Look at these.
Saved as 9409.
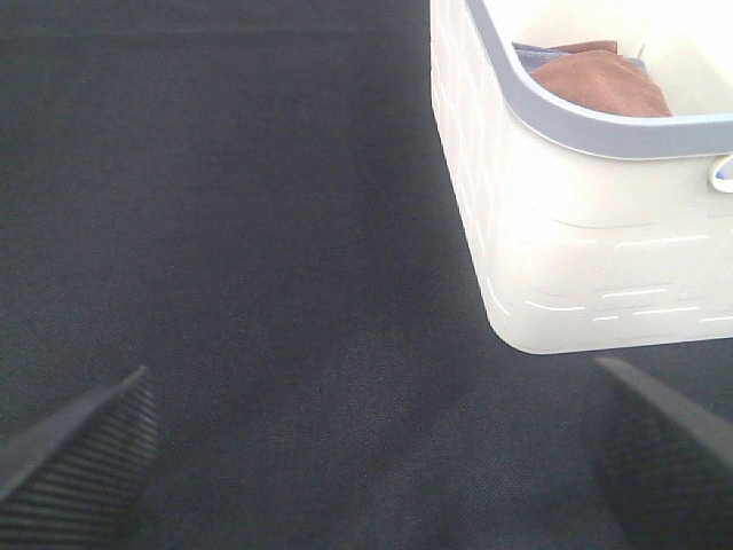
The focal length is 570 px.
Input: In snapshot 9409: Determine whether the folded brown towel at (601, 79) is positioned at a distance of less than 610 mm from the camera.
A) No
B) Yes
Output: B)
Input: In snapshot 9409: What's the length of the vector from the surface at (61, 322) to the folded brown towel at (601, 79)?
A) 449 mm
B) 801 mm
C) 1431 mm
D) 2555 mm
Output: A)
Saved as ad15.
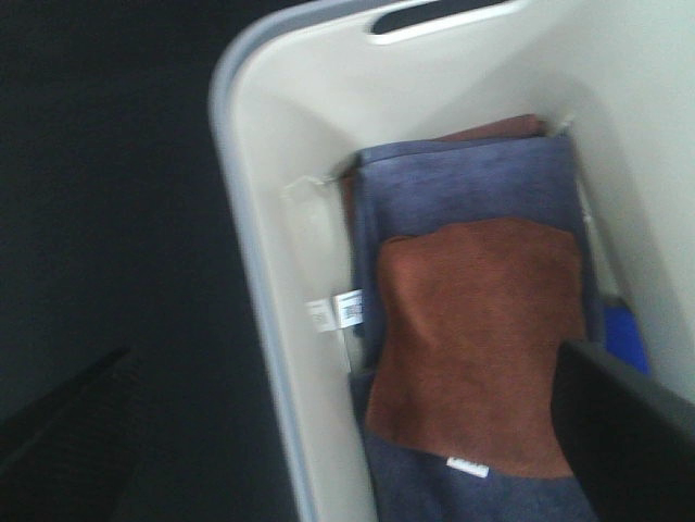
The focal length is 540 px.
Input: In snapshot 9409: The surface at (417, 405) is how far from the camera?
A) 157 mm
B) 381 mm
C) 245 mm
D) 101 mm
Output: B)
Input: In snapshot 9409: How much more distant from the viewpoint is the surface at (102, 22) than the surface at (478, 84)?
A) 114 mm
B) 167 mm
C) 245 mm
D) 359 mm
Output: D)
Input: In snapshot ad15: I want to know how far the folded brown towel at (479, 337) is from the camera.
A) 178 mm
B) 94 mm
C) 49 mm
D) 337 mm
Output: D)
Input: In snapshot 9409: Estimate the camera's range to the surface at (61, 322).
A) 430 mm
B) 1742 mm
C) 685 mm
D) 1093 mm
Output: A)
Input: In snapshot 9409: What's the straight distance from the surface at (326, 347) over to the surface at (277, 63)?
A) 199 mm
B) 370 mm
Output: B)
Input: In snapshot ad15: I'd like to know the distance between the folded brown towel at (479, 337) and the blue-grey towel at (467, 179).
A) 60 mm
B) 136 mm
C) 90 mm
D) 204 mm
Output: B)
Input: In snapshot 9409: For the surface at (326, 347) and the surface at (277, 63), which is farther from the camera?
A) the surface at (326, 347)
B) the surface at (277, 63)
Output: B)
